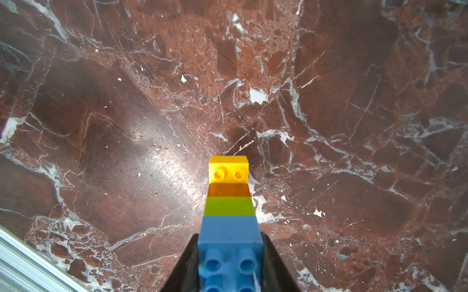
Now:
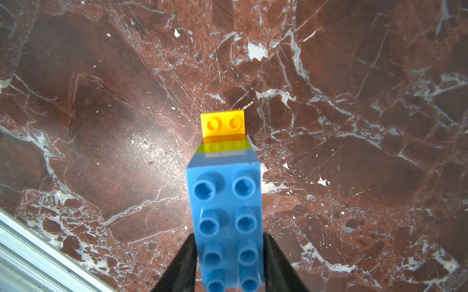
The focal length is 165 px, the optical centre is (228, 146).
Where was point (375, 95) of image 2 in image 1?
[367, 136]
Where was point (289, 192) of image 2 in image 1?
[287, 222]
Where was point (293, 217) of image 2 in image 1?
[290, 244]
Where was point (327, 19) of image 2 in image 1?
[324, 69]
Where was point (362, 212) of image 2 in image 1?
[356, 241]
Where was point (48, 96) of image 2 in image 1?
[61, 133]
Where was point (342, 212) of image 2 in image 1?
[336, 241]
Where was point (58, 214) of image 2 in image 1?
[66, 239]
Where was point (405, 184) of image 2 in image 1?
[396, 216]
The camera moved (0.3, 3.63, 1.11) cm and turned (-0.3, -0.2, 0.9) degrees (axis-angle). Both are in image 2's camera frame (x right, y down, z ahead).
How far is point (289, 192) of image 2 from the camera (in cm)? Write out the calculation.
In image 1: (287, 222)
Lens distortion: small, but non-square pixels can throw off triangulation
Estimated depth ≈ 20.1 cm
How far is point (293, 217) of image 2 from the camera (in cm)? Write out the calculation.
In image 1: (290, 244)
Lens distortion: small, but non-square pixels can throw off triangulation
Estimated depth ≈ 20.9 cm
